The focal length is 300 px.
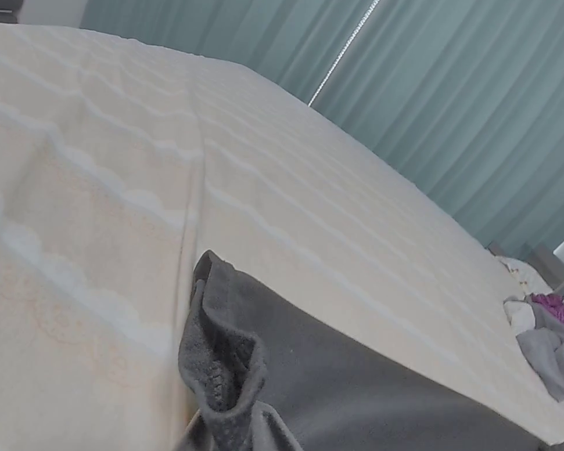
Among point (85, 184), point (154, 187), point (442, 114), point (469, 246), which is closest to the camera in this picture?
point (85, 184)

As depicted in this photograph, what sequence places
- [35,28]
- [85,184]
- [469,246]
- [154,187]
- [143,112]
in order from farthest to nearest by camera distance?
[469,246]
[35,28]
[143,112]
[154,187]
[85,184]

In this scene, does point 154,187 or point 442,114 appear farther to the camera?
point 442,114

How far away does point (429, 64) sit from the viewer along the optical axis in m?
1.334

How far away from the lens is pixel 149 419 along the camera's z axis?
0.291 feet

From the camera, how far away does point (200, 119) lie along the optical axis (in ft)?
1.153

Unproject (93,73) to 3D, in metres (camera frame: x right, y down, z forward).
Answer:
(-0.219, -0.190, 0.299)

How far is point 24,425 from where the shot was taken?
6.0 cm

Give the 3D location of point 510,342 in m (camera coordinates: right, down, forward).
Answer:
(0.411, 0.193, 0.446)

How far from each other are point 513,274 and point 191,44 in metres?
1.995

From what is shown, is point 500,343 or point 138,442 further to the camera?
point 500,343

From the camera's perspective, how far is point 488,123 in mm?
1375

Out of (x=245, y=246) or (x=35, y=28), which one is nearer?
(x=245, y=246)

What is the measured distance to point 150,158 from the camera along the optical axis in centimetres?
22.0

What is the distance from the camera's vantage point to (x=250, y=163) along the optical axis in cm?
32.6

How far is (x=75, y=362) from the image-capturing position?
8.7 centimetres

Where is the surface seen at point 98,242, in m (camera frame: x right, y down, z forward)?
(-0.093, 0.008, 0.135)

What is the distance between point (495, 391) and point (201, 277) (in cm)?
34.9

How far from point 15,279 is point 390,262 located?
349mm

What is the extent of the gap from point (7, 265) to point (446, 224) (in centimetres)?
109.7

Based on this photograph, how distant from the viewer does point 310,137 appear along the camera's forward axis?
0.655 metres

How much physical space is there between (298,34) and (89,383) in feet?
5.459

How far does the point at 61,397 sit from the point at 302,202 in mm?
279
